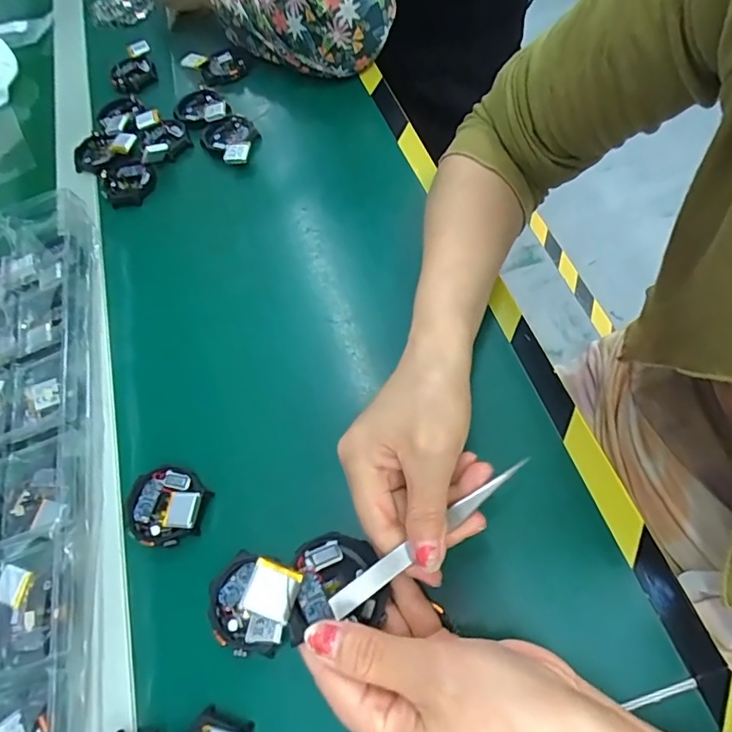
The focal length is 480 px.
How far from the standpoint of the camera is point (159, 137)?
477mm

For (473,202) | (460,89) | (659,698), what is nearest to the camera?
(659,698)

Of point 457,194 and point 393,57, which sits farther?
point 393,57

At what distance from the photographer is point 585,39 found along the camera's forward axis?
250 mm

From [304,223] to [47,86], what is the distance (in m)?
0.446

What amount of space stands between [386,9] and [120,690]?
0.568m

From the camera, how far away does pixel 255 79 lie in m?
0.504

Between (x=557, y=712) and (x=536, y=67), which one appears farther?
(x=536, y=67)

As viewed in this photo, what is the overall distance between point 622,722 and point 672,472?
0.236 meters

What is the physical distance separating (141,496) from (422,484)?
196 mm

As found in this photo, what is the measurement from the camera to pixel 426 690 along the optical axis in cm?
18.1

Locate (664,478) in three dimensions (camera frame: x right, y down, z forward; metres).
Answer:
(0.232, 0.087, 0.375)

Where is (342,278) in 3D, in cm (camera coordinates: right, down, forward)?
(-1.9, -6.9, 38.4)

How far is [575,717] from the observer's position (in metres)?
0.173

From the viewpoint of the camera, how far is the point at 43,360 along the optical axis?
1.194ft

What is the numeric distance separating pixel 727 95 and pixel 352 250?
0.257 m

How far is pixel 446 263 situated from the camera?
0.292 metres

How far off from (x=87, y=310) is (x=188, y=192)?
5.78 inches

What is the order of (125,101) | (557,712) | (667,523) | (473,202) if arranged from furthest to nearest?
(125,101), (667,523), (473,202), (557,712)

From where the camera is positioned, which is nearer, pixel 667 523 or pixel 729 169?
pixel 729 169

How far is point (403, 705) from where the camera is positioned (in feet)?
0.616

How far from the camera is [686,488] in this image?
1.181 ft

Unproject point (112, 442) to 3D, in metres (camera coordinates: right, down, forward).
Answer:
(-0.182, 0.055, 0.347)
